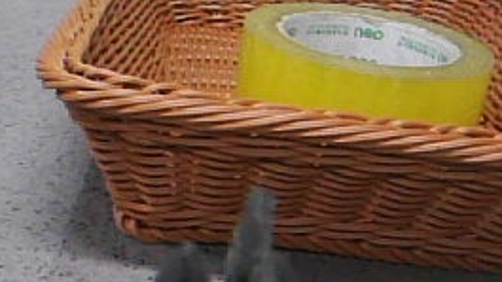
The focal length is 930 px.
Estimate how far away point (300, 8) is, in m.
0.445
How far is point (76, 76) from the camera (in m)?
0.301
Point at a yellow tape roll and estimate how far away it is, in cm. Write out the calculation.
Location: (298, 72)
Endpoints: (241, 44), (488, 79)
Size in pixels = √((488 - 241)² + (79 - 44)²) = 249 px
True size ≈ 10.4 cm
Distance from the camera = focal length × true size / size in pixels = 930 × 10.4 / 249 = 38.8 cm
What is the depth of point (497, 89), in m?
0.486
